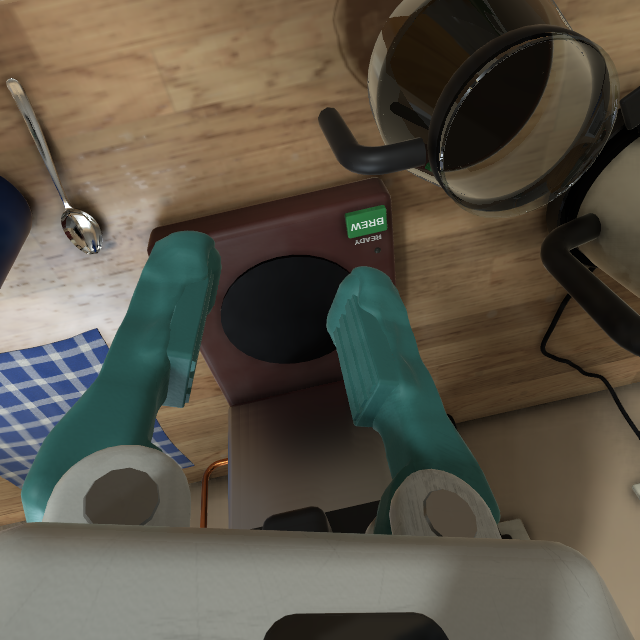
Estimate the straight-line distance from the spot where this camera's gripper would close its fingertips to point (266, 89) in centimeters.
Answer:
26.8

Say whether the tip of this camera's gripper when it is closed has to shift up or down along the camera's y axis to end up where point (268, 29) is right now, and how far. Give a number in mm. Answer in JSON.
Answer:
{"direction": "up", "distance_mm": 190}

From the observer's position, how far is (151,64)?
31.1 centimetres

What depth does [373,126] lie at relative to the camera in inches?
14.34

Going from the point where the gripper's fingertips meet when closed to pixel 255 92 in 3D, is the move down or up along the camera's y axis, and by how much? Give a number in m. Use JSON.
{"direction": "up", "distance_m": 0.160}

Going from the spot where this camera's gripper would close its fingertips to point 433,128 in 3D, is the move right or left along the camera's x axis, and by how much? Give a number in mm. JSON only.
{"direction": "right", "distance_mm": 75}

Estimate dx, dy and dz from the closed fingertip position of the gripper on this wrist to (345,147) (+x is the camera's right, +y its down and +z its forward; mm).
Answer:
(27, -93, 142)

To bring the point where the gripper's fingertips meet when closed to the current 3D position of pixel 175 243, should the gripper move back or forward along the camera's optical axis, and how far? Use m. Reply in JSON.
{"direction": "back", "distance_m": 0.019}

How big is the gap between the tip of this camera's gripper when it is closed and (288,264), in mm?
273

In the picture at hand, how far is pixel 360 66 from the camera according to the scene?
1.087 feet

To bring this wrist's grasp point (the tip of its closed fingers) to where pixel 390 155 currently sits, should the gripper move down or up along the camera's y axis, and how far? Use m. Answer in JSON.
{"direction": "up", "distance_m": 0.084}

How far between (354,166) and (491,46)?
0.090 meters

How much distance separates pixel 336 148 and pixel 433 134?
0.057m

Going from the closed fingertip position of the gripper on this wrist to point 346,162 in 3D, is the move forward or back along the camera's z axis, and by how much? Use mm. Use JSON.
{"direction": "forward", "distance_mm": 141}

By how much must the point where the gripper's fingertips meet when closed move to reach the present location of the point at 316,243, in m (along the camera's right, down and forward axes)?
(0.009, -0.057, 0.264)

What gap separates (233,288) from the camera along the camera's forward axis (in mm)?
401

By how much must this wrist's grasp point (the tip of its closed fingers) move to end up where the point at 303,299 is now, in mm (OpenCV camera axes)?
(-4, -10, 301)

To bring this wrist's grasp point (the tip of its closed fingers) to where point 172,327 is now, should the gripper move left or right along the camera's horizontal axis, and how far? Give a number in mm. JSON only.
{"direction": "left", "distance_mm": 17}

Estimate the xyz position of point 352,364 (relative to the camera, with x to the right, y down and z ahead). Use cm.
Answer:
(0.8, 1.1, 10.7)
